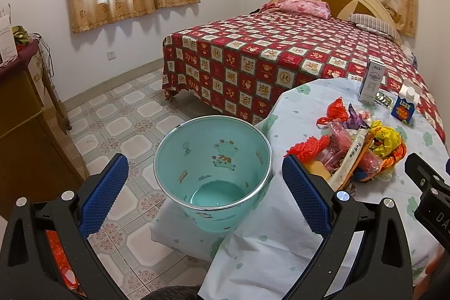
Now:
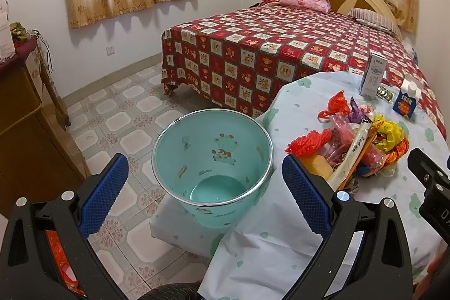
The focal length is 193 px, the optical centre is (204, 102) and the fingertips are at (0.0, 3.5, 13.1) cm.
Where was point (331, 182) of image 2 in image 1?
[330, 184]
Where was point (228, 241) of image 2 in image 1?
[228, 244]
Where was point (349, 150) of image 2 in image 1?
[346, 155]
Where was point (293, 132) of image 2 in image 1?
[292, 138]
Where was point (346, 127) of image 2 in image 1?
[344, 133]
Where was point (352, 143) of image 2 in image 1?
[349, 149]
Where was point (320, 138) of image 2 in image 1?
[318, 144]
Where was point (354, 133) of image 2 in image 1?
[351, 139]
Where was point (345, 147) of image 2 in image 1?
[343, 152]
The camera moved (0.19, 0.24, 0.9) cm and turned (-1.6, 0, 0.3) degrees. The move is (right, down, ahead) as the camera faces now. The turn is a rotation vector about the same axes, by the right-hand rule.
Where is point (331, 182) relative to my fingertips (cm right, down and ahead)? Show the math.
Match in image 1: (330, 184)
Lens distortion: too large to triangulate
Depth by eye ~ 19.6 cm
Right of the camera ~ 16.6 cm
Down from the camera ~ 10.5 cm
From the fingertips = (right, down, depth) - fingertips = (16.6, 10.5, 19.6) - (0.0, 3.5, 13.1) = (16.6, 7.0, 6.5) cm
Between the fingers? no
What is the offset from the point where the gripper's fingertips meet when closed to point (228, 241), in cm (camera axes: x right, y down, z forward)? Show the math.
Match in image 1: (228, 244)
Lens distortion: too large to triangulate
Depth by eye ~ 27.5 cm
Right of the camera ~ 4.2 cm
Down from the camera ~ 24.6 cm
From the fingertips = (right, down, depth) - fingertips = (4.2, 24.6, 27.5) - (0.0, 3.5, 13.1) = (4.2, 21.1, 14.4) cm
Between the fingers? no
